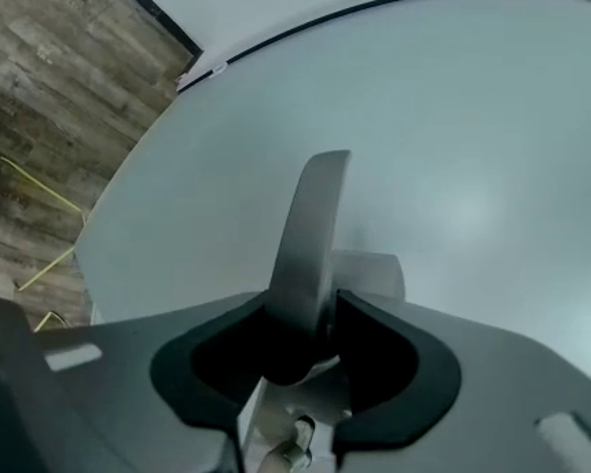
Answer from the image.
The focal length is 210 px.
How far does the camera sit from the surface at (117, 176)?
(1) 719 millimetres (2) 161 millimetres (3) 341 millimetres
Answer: (1) 719 millimetres
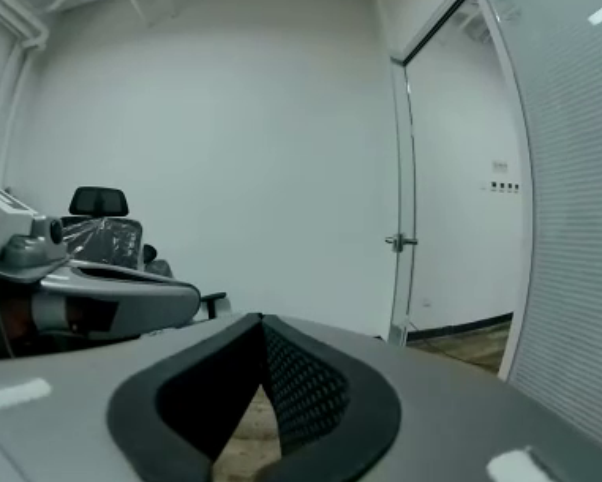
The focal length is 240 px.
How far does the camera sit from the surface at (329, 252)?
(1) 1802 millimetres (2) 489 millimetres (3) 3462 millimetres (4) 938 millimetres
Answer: (1) 1802 millimetres
